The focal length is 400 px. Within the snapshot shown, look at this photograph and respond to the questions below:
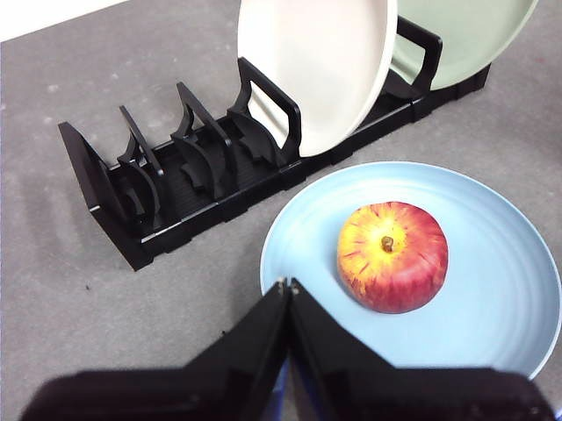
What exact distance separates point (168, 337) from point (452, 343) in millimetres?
197

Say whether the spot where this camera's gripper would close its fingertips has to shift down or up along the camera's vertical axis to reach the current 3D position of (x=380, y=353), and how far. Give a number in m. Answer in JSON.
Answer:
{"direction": "down", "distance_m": 0.068}

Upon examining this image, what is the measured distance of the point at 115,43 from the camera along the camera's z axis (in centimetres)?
58.2

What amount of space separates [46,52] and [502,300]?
65.9cm

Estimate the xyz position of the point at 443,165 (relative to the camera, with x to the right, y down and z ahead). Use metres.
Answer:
(0.145, -0.043, 0.372)

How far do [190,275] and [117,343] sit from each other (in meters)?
0.070

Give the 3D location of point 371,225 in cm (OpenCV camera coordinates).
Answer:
(5.4, 1.0, 25.8)

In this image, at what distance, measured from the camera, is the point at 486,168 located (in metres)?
0.363

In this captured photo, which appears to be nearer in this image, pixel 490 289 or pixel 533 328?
pixel 533 328

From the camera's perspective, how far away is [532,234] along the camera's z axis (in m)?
0.287

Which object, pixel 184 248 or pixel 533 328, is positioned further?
pixel 184 248

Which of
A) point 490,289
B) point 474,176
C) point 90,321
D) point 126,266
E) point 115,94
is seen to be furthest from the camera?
point 115,94

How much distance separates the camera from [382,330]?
27.4 centimetres

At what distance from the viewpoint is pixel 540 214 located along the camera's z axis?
1.071 feet

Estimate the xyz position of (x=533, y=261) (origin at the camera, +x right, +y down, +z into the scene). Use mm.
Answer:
(172, 36, 281)

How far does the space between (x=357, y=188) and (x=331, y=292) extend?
0.323 feet

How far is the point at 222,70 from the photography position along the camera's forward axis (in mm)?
512

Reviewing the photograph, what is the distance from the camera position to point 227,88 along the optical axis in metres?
0.486

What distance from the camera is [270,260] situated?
300mm

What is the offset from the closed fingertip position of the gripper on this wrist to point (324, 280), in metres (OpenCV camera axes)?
(0.028, 0.025, 0.167)

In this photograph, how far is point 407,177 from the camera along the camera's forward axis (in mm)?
342

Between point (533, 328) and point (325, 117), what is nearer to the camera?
point (533, 328)

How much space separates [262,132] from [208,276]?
15.1 cm

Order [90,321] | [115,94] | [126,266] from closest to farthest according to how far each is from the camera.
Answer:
1. [90,321]
2. [126,266]
3. [115,94]

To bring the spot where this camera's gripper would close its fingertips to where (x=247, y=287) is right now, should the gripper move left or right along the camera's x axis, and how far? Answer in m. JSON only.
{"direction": "left", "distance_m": 0.031}

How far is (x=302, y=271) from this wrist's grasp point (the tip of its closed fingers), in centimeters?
17.4

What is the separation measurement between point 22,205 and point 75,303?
140 millimetres
